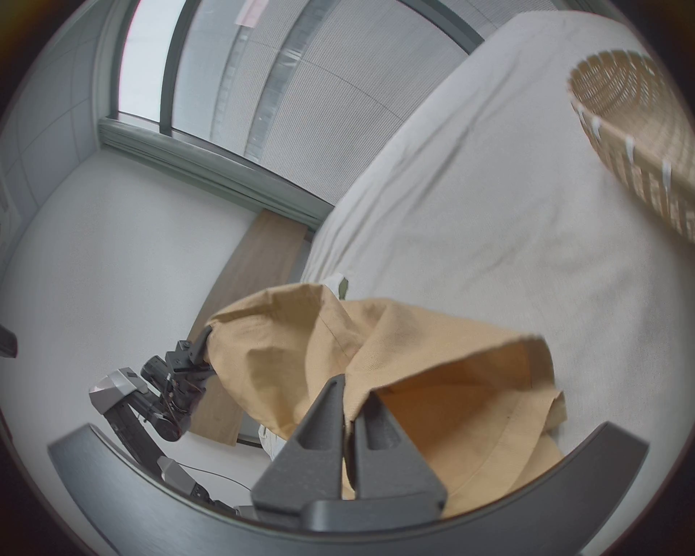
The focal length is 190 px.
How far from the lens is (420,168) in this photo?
42.7cm

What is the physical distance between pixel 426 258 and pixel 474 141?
265mm

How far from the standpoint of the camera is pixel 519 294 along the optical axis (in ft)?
0.480

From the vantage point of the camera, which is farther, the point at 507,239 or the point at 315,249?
the point at 315,249

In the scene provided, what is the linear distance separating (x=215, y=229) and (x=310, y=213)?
707mm

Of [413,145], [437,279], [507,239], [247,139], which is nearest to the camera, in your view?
[507,239]

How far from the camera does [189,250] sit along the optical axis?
98.7 centimetres

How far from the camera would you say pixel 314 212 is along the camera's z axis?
52.89 inches

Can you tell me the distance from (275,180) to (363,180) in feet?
2.180

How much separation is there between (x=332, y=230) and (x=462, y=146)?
769 millimetres

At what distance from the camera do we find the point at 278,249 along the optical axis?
4.120 feet

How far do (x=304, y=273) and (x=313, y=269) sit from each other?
19.7 cm

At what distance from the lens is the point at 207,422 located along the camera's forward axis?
0.605 m

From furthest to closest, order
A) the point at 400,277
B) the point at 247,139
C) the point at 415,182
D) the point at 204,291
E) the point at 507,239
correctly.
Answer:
the point at 247,139 → the point at 204,291 → the point at 415,182 → the point at 400,277 → the point at 507,239

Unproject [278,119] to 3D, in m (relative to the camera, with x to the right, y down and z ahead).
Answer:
(-0.436, -1.004, 0.921)

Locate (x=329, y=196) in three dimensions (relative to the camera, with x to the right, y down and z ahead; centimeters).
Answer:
(-13.4, -61.9, 133.6)

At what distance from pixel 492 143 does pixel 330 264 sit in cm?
63.7

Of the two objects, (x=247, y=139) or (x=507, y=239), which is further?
(x=247, y=139)

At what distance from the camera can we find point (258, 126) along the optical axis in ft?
3.151

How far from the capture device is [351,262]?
1.879ft

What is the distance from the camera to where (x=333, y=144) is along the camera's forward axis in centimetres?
102.5

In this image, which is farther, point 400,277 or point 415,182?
point 415,182

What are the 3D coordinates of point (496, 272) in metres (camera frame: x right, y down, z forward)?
(0.169, -0.008, 0.178)
